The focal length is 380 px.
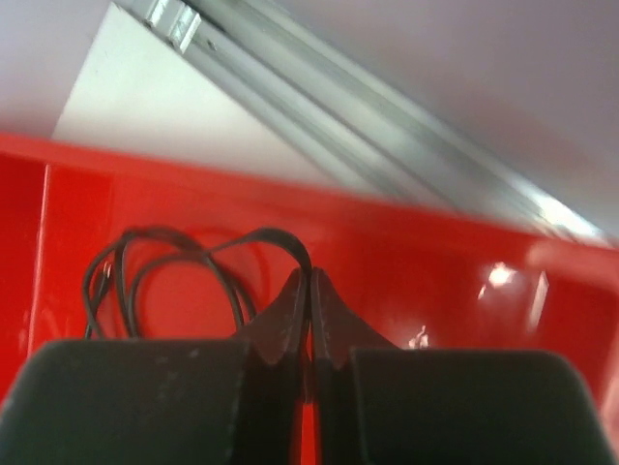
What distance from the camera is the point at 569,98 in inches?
6.77

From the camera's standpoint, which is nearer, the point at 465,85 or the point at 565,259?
the point at 565,259

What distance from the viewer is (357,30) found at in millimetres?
218

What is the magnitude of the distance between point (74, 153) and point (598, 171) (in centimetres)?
27.1

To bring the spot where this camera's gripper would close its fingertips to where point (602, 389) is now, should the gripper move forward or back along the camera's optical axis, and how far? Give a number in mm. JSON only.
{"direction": "back", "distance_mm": 20}

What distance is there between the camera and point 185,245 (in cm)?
28.0

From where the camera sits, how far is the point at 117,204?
316mm

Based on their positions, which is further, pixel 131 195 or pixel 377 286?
pixel 131 195

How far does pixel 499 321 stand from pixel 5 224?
0.394 meters

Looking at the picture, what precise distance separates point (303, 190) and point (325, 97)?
0.100m

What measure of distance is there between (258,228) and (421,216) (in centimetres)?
13.5

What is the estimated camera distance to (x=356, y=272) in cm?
23.1

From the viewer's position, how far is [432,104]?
20.8 cm

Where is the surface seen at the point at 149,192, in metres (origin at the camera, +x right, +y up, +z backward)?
(-0.127, 0.036, -0.296)

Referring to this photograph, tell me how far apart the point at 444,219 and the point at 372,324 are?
10.8 cm

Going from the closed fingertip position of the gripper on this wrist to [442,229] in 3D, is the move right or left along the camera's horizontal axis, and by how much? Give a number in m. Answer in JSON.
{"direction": "right", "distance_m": 0.050}

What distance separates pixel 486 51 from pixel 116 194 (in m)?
0.288

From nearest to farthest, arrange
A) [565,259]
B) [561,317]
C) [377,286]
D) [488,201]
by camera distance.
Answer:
[565,259] → [561,317] → [488,201] → [377,286]

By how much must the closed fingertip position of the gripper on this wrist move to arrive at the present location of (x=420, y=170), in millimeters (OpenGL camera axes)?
(64, 55, -64)

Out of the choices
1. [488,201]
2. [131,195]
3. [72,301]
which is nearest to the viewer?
[488,201]

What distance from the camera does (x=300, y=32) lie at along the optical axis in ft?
0.799

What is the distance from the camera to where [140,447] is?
29mm

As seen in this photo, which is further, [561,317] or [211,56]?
[211,56]

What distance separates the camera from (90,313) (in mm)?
312

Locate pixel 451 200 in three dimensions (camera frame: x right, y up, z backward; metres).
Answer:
(0.078, 0.021, -0.208)

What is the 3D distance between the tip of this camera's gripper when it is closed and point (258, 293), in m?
0.116

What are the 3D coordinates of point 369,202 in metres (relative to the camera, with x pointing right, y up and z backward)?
(0.024, 0.014, -0.150)
